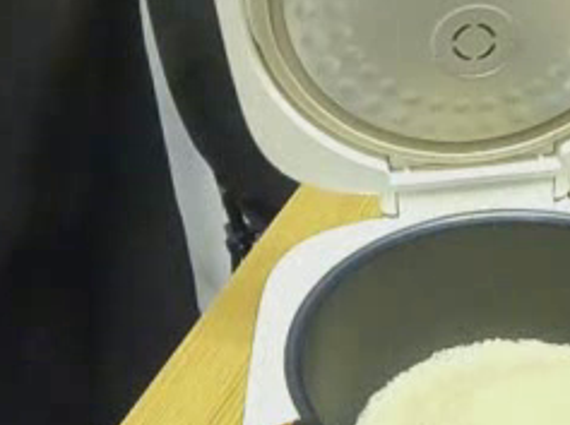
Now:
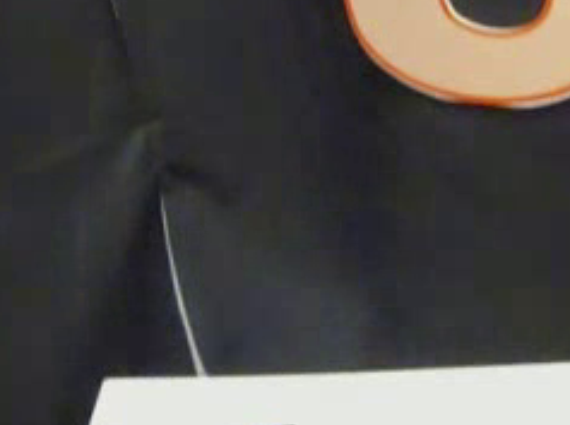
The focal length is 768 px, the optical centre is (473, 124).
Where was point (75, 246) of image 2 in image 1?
out of view
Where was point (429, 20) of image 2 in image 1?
out of view
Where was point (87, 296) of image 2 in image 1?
[69, 1]
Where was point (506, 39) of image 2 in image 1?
out of view
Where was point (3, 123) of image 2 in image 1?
out of view
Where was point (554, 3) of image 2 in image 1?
out of view
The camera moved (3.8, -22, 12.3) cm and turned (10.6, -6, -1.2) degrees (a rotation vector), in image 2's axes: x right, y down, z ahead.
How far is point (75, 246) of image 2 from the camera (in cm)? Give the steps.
In image 1: out of view, so can't triangulate
Depth by eye ~ 78.0 cm
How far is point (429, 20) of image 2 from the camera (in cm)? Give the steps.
In image 1: out of view, so can't triangulate
Depth by eye ~ 72.4 cm
